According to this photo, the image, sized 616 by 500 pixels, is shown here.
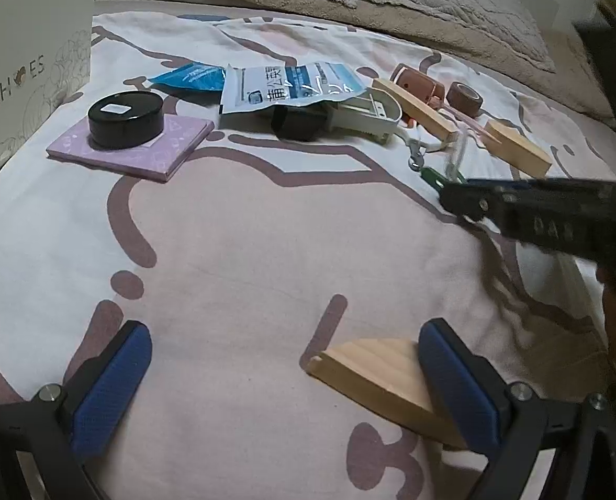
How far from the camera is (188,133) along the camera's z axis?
177 mm

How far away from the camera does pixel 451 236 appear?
16.7cm

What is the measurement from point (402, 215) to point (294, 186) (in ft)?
0.20

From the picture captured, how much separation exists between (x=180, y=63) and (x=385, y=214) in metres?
0.24

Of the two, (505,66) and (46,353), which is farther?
(505,66)

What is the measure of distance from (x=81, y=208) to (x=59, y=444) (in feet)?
0.39

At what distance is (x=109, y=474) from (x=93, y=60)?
0.34m

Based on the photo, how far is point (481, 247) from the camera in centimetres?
16.8

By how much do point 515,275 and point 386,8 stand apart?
71.2 centimetres

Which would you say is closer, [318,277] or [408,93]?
[318,277]

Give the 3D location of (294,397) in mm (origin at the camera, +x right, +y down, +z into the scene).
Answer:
(-4, 49, 99)

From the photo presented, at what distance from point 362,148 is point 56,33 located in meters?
0.24

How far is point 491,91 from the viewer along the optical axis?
0.35 meters

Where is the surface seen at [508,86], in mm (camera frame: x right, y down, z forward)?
(488, -377, 582)

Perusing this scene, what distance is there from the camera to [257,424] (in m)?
0.09

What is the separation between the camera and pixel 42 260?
104 millimetres

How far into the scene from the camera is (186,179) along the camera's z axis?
0.504ft

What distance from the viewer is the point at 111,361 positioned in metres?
0.07

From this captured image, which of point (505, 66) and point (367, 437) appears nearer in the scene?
point (367, 437)

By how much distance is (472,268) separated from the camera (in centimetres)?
15.5

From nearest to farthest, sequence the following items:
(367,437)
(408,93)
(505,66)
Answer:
(367,437) < (408,93) < (505,66)

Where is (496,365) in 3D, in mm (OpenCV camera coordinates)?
(85, 52, 119)

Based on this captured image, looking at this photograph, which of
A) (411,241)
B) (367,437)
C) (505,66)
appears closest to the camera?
(367,437)
